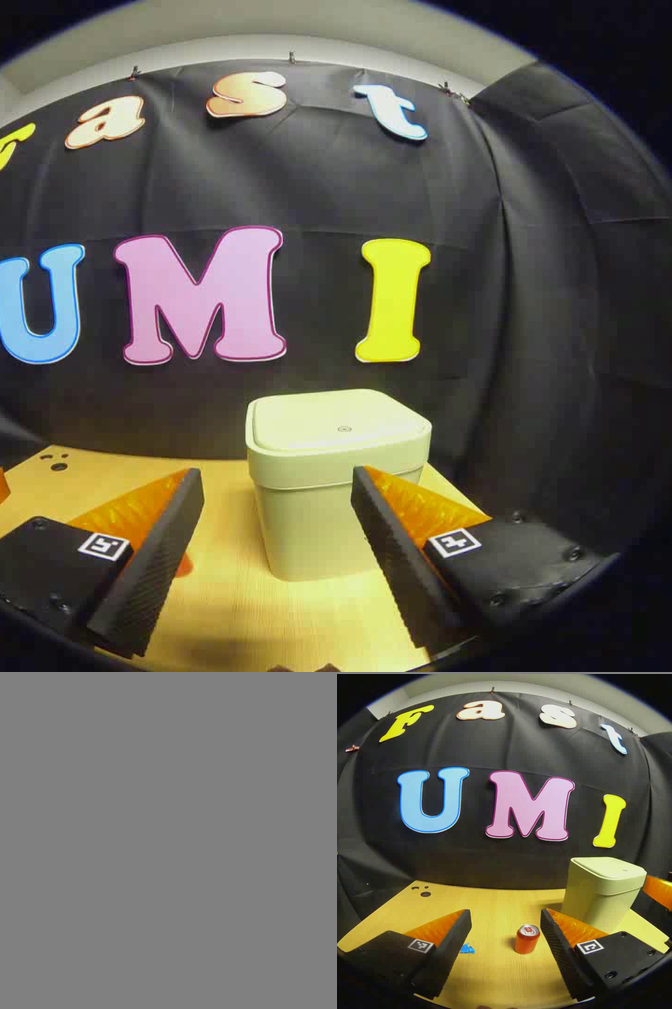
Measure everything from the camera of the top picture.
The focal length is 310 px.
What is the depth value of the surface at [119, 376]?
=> About 52.2 cm.
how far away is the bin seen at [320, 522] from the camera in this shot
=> About 26.4 cm.
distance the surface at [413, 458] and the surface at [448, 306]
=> About 50.2 cm.
